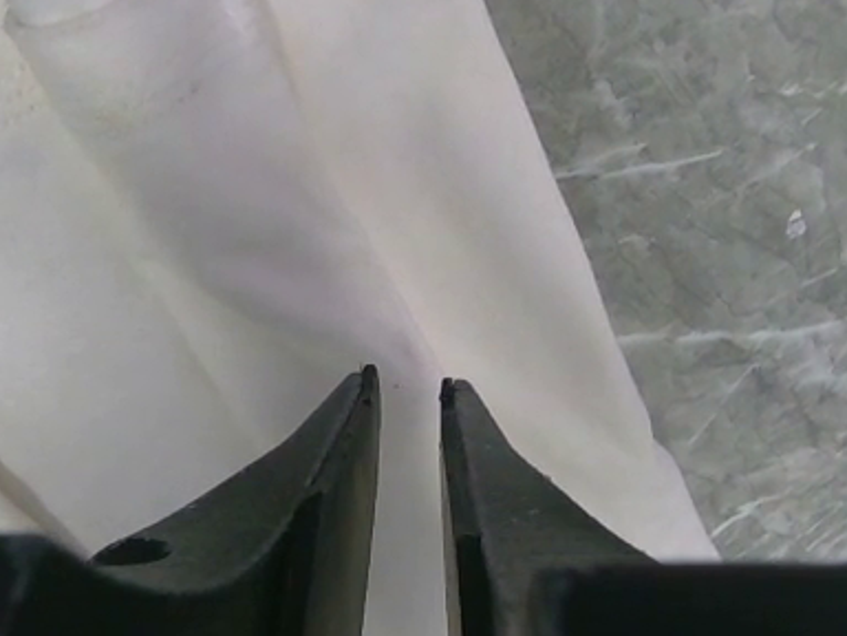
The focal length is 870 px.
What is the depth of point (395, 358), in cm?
18.1
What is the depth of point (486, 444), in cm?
10.9
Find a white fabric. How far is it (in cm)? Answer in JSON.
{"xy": [237, 171], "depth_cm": 16.2}
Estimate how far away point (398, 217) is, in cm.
17.8
